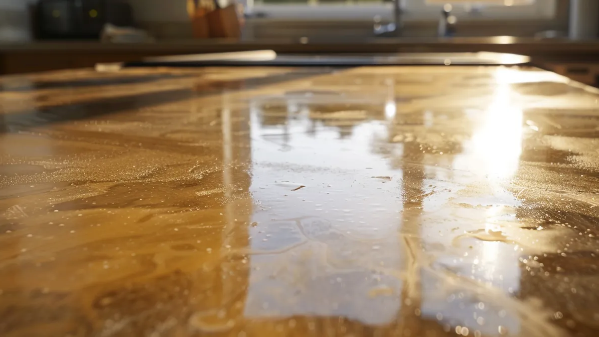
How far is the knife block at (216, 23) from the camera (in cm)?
308.6
